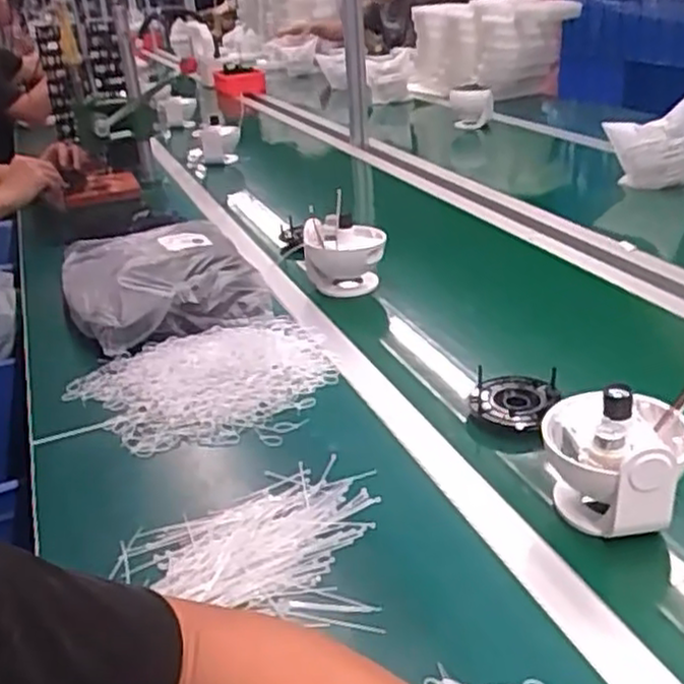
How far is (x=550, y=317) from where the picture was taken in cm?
125.8

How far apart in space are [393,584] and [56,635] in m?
0.328

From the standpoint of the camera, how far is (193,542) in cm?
63.7

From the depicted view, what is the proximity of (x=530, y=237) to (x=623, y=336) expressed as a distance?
0.241m

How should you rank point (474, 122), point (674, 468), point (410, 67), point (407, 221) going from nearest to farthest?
point (674, 468), point (407, 221), point (474, 122), point (410, 67)

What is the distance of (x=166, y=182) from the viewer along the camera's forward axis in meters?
1.555

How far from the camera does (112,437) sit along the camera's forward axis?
79.0 centimetres

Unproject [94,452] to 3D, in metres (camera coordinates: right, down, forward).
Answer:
(-0.254, 0.113, 0.779)

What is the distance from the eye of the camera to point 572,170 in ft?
8.318

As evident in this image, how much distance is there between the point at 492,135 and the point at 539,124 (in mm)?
126

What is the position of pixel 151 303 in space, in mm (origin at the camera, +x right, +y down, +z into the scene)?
(-245, -50, 977)

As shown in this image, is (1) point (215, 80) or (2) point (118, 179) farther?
(1) point (215, 80)

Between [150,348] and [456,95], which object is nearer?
[150,348]

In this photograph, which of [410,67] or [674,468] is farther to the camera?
[410,67]

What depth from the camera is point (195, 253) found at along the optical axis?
1.055 metres

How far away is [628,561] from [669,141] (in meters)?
0.997

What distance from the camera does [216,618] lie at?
1.234ft

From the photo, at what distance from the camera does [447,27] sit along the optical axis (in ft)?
7.478

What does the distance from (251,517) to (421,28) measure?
2.028m

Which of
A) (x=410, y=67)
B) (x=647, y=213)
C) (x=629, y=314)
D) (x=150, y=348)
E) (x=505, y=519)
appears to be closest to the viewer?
(x=505, y=519)

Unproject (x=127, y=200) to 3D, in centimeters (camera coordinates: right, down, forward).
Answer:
(-41.8, -27.5, 147.6)

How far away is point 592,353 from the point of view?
1188 mm

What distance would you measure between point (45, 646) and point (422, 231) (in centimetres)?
136.8
